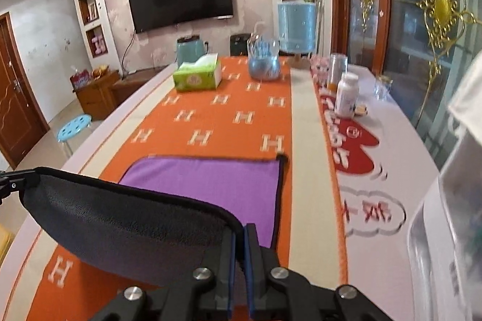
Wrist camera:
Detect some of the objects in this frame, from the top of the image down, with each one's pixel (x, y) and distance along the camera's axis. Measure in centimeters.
blue water jug: [189, 49], 70.0 cm
clear drinking glass: [338, 63], 50.5 cm
green tissue box: [205, 73], 59.8 cm
clear drinking glass: [383, 83], 51.6 cm
white plastic bottle: [347, 93], 43.1 cm
blue stool: [73, 127], 123.7 cm

